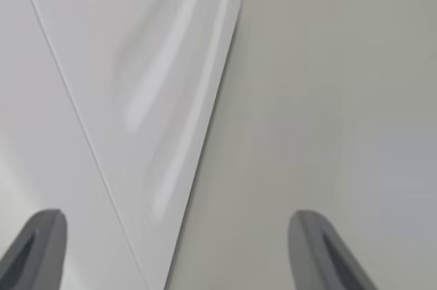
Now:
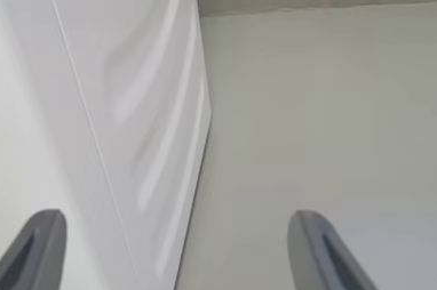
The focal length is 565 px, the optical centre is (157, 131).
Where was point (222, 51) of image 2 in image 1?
out of view
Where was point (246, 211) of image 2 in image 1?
[278, 130]
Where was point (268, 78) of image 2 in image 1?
out of view
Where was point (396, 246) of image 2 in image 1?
out of view
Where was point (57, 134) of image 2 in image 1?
out of view
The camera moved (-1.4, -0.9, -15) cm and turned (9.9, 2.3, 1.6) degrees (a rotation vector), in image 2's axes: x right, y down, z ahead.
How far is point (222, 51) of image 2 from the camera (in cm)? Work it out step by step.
In image 1: out of view, so can't triangulate
Depth by eye: about 94.9 cm
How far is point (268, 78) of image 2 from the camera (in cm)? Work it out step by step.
In image 1: out of view, so can't triangulate
Depth by eye: about 86.4 cm
